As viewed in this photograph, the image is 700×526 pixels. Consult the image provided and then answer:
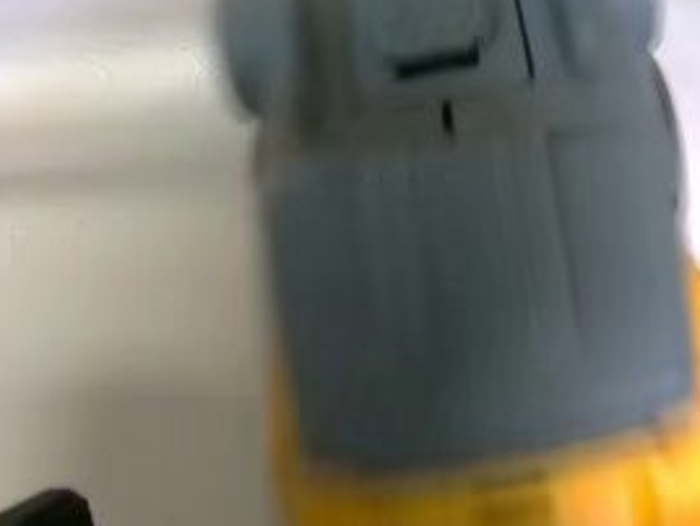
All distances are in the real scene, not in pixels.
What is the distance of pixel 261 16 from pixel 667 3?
9.3cm

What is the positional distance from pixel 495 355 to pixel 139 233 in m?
0.09

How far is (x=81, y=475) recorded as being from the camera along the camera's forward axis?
14.6 cm

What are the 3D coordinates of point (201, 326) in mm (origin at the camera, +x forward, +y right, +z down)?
(152, -26, 11)

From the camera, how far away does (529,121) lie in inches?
3.51

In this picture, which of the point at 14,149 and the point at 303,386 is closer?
the point at 303,386

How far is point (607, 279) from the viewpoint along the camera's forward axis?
3.41 inches

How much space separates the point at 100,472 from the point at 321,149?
0.266 ft

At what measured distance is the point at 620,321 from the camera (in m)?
0.09

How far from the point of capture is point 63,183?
0.559ft

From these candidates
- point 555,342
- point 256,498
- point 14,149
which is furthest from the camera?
point 14,149

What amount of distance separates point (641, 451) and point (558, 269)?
0.02 meters

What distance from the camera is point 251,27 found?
0.10 meters

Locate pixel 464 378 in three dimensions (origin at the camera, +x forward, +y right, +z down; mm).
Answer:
(88, 12, 12)

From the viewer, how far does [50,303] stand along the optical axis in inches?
6.33

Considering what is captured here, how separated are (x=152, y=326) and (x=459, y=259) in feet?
0.27

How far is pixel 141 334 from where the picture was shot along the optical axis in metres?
0.15

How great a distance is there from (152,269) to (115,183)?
0.02 metres

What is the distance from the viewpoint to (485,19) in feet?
0.31

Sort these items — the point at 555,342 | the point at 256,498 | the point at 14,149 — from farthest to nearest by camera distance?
the point at 14,149 > the point at 256,498 > the point at 555,342

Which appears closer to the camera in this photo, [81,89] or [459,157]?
[459,157]

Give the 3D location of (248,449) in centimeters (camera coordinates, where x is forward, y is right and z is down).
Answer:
(14.1, -1.6, 3.1)
